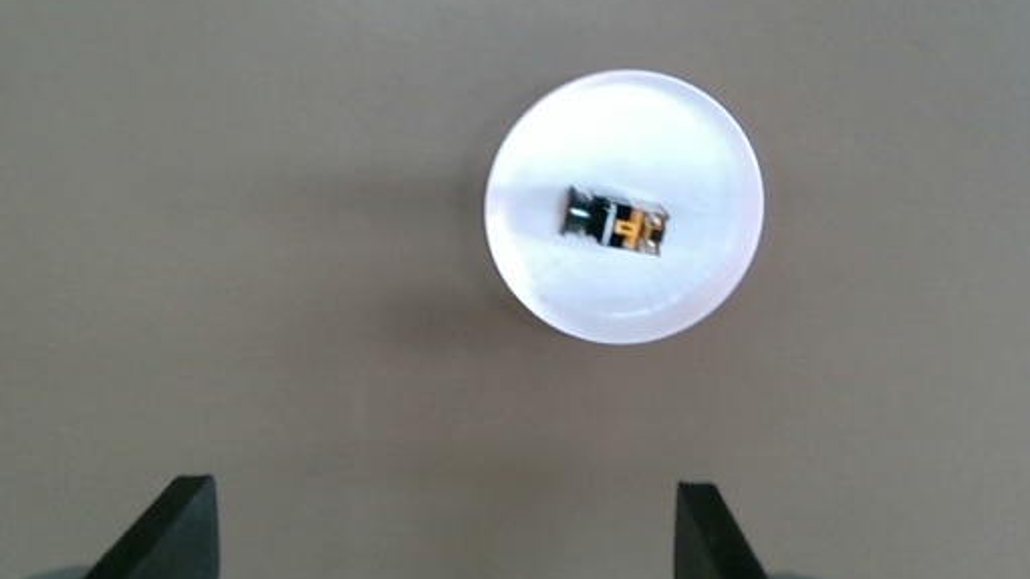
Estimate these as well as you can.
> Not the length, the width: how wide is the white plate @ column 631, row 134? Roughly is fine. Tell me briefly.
185 millimeters
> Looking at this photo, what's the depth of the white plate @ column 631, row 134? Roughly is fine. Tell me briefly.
Maybe 521 millimeters.
